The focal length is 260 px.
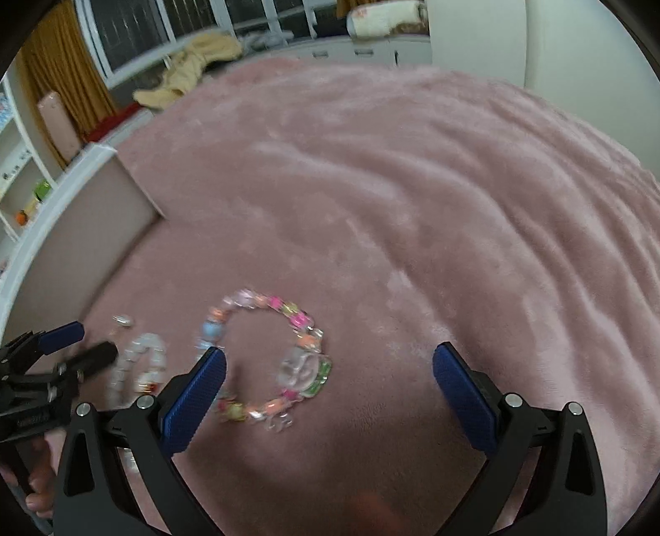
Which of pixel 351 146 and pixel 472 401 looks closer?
pixel 472 401

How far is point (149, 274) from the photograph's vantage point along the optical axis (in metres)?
0.184

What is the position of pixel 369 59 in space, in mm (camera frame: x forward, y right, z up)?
(1137, 236, 1247)

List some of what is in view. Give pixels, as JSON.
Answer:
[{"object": "colourful bead bracelet", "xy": [268, 359]}, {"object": "shelf", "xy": [23, 184]}]

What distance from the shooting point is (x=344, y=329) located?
4.77 inches

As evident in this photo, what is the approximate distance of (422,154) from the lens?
0.186 meters

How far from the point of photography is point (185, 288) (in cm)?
16.2

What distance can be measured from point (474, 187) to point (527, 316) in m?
0.099

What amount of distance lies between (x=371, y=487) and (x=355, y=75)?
0.572 metres

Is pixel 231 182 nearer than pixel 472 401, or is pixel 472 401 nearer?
pixel 472 401

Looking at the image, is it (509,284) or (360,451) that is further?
(509,284)

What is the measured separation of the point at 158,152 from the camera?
1.115 feet

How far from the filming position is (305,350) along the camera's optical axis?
11.8 centimetres

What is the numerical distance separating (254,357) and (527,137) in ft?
0.979

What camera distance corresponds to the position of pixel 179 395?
0.069 metres

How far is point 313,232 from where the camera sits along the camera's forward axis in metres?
0.163

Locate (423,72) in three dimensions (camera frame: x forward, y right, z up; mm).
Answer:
(342, 170, 357)

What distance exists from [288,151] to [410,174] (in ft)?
0.438
